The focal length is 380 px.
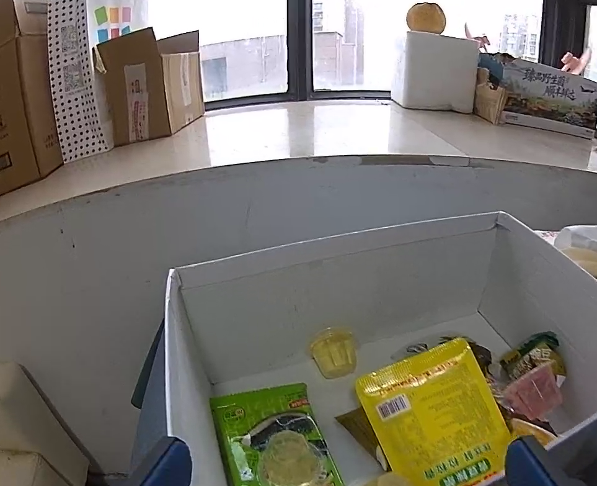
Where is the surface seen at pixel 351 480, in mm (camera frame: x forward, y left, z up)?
(217, -33, -158)

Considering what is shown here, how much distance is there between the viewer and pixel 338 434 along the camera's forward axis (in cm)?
25.4

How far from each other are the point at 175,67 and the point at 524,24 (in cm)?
92.3

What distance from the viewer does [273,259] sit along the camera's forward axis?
0.274 metres

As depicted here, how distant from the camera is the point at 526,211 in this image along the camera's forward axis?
1.554ft

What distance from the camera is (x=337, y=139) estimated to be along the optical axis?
514 mm

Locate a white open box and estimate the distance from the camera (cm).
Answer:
(576, 284), 23.1 cm

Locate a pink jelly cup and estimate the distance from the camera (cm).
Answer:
(535, 396), 21.4 cm

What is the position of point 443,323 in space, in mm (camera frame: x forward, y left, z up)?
(352, -143, -76)

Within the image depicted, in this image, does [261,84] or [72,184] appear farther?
[261,84]

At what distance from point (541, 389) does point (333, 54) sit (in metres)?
0.908

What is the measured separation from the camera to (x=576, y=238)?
29.2cm

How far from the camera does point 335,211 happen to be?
46.8 cm

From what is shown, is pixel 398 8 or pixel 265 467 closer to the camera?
pixel 265 467

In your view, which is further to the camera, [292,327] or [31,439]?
[31,439]

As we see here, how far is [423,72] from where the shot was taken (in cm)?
72.8

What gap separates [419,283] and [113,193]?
1.211 ft

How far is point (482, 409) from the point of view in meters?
0.212

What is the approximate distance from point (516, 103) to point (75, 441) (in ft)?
3.938

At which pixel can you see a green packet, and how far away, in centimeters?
(278, 464), 21.9 centimeters

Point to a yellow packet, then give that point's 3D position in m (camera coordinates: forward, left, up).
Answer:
(436,427), at (0.210, -0.087, -0.115)
